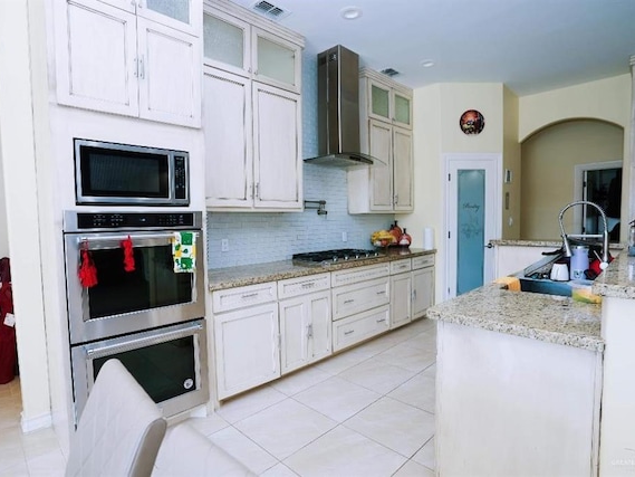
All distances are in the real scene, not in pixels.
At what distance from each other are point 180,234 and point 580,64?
4692mm

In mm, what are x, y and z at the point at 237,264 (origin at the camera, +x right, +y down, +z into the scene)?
(-724, 233, 3224)

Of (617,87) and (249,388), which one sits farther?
(617,87)

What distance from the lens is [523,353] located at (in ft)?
4.51

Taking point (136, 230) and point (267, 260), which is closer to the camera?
point (136, 230)

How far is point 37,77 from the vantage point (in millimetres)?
2087

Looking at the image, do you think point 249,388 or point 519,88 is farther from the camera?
point 519,88

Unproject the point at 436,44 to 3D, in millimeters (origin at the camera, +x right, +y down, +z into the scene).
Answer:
(1167, -1895, 3495)

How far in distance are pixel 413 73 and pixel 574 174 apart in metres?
4.03

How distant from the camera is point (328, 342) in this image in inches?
127

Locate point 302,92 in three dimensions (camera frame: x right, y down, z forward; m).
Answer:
(-0.15, -1.53, 3.74)

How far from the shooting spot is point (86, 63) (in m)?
1.87

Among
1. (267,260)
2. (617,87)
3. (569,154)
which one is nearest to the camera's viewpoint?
(267,260)

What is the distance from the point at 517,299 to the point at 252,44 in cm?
265

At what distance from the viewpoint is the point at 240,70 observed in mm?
2802

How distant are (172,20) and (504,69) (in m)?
3.69

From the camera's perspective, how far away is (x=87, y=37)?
187 centimetres

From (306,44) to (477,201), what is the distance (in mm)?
2795

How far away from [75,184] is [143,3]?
1.11 metres

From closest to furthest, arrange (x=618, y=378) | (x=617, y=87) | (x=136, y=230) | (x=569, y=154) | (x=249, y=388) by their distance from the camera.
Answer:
(x=618, y=378) < (x=136, y=230) < (x=249, y=388) < (x=617, y=87) < (x=569, y=154)

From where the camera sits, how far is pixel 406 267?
414 centimetres

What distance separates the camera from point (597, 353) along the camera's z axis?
4.03 ft

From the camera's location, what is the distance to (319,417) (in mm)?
2390
